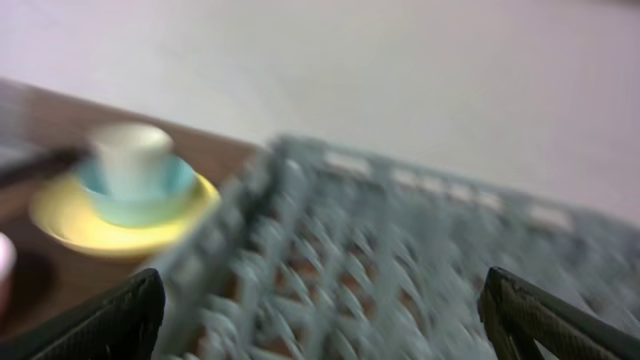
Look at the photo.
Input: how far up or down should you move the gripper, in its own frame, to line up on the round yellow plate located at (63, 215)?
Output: 11.1cm down
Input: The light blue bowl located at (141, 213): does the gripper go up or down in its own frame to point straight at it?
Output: down
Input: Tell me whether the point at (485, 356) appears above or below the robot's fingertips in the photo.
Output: below
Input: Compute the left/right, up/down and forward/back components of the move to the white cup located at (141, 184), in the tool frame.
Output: 19.8cm left, 8.5cm down, 25.2cm forward
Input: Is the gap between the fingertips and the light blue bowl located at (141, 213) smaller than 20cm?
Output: no
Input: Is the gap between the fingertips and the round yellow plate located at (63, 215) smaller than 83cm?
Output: yes
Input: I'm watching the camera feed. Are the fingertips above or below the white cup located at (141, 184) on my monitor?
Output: below
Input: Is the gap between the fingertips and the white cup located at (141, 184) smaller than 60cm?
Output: yes
